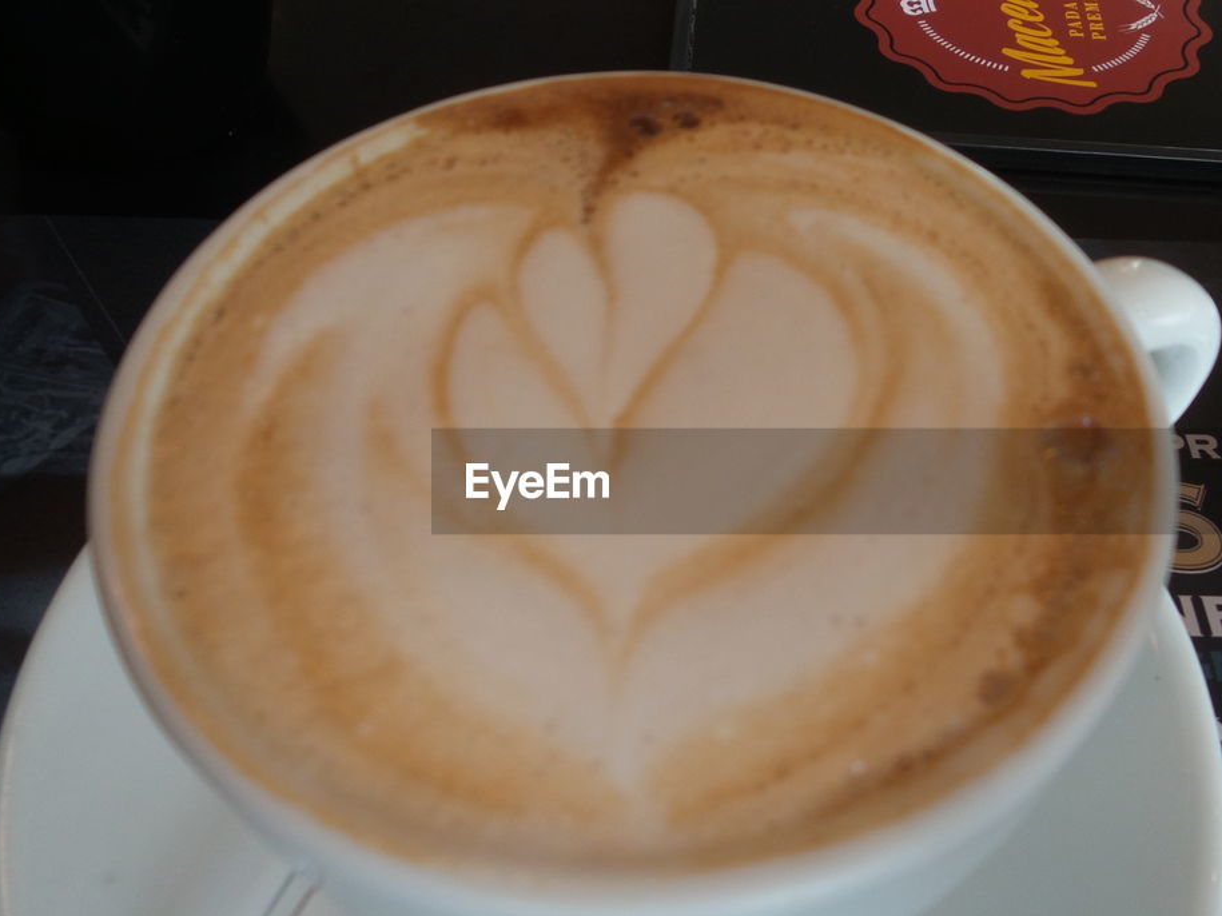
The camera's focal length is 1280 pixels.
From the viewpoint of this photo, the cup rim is 0.101 m away.
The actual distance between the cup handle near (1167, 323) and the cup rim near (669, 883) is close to 0.085 m.
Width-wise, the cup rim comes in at 0.084 m.
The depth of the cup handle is 0.143 m.
